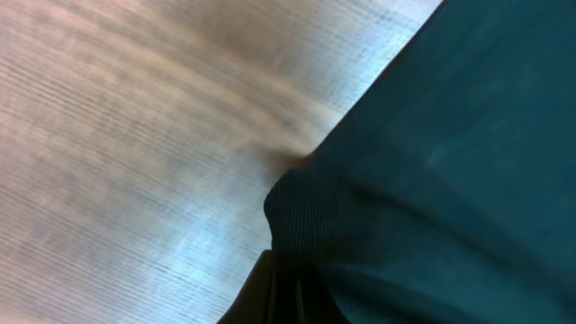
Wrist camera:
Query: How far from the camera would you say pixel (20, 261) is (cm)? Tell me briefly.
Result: Approximately 14.0 cm.
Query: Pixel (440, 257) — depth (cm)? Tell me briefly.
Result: Its depth is about 12.8 cm.
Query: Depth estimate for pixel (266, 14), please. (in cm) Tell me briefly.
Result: Looks like 11.2 cm.
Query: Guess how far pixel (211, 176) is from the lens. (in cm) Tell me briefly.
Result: 12.8 cm or so.
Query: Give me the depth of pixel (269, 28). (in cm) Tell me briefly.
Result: Roughly 11.3 cm from the viewpoint.
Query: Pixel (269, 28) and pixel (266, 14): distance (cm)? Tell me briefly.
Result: Around 0.5 cm.
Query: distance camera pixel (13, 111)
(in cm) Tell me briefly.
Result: Maybe 12.3 cm.
